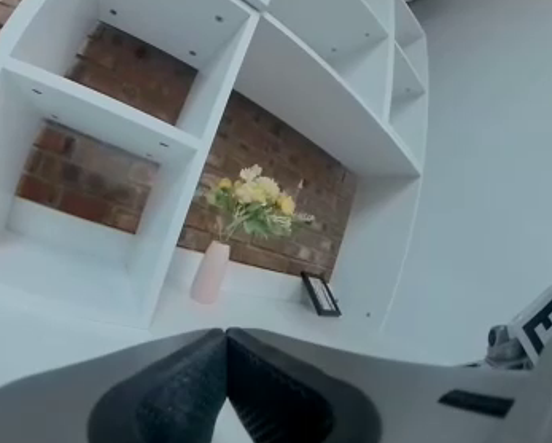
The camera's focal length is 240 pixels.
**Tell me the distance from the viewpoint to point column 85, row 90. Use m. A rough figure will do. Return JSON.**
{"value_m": 0.18}

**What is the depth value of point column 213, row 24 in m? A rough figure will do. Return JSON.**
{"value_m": 0.32}

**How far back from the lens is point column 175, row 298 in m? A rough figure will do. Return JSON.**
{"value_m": 0.41}

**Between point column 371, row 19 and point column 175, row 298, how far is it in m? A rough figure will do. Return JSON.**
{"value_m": 0.85}

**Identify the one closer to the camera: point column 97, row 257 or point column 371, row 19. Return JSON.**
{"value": "point column 97, row 257"}

